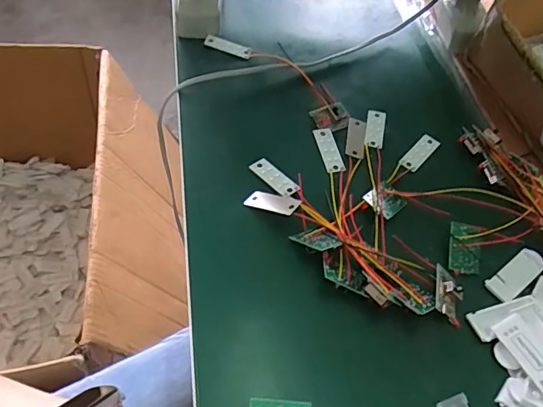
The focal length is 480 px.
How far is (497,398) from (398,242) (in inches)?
4.74

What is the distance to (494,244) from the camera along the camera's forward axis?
35.3cm

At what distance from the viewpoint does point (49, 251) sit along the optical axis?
97.9cm

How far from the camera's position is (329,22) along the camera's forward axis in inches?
19.85

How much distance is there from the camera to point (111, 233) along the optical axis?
0.630m

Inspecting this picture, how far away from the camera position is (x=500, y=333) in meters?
0.314

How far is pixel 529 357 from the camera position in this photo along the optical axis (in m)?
0.302

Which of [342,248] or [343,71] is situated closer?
[342,248]

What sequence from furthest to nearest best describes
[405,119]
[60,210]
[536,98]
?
[60,210] → [405,119] → [536,98]

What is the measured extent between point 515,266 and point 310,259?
0.152 meters

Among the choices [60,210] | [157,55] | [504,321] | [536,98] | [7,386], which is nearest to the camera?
[7,386]

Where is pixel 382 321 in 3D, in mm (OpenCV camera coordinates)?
(76, 82, 332)

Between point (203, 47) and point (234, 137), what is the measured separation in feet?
0.373

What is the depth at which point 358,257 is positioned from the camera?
0.326 metres

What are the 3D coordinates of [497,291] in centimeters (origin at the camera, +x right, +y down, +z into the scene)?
(16.1, 6.3, 34.3)

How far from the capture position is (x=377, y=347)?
325 mm

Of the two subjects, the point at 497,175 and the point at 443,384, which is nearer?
the point at 443,384

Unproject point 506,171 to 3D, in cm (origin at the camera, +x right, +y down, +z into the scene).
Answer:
(19.4, -2.7, 39.9)

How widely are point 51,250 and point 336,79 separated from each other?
29.87 inches

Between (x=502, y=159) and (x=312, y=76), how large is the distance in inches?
7.29

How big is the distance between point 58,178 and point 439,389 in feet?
3.043

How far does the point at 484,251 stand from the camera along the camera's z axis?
354mm

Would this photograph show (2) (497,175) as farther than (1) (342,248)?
Yes
